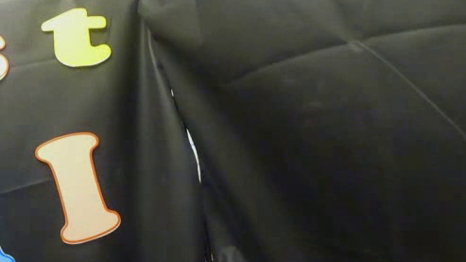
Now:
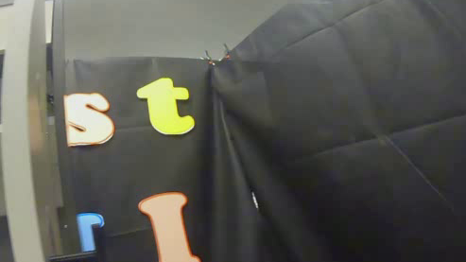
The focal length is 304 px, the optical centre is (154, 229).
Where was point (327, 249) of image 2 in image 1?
[282, 199]
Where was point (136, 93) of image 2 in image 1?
[40, 26]
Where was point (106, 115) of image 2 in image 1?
[0, 54]
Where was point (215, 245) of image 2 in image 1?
[140, 197]
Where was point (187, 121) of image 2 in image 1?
[102, 50]
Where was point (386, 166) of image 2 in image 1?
[364, 80]
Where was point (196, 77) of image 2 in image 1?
[119, 6]
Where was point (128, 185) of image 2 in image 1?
[23, 131]
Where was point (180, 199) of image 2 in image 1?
[89, 140]
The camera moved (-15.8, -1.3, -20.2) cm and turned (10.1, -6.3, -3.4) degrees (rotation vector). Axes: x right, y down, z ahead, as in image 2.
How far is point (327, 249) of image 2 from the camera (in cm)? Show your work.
Same point in image 1: (282, 199)
Lens distortion: too large to triangulate
Depth by eye: about 73.7 cm
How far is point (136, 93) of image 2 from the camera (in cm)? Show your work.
Same point in image 1: (40, 26)
Lens distortion: too large to triangulate
Depth by eye: about 104.2 cm
